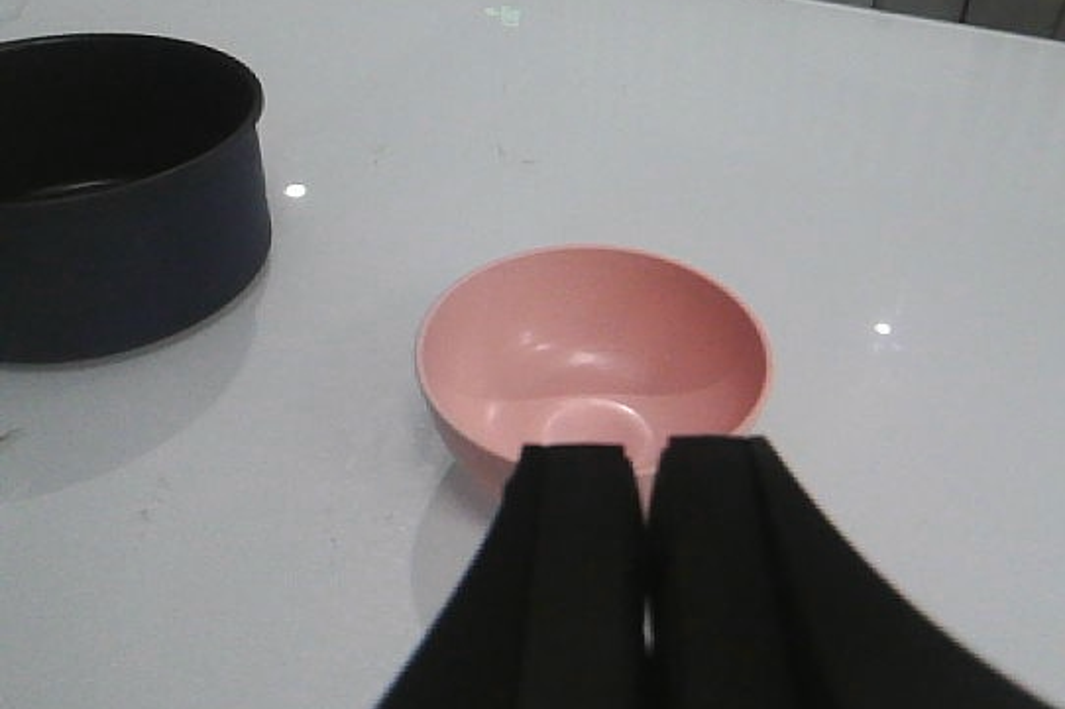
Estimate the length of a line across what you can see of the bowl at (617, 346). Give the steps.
True span: about 13.0 cm
Opposite edges: (417, 366), (768, 371)
Span in the image = sqrt((768 - 417)^2 + (371 - 366)^2) = 351 px
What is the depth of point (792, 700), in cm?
7.4
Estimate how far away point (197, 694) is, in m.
0.301
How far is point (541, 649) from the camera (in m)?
0.076
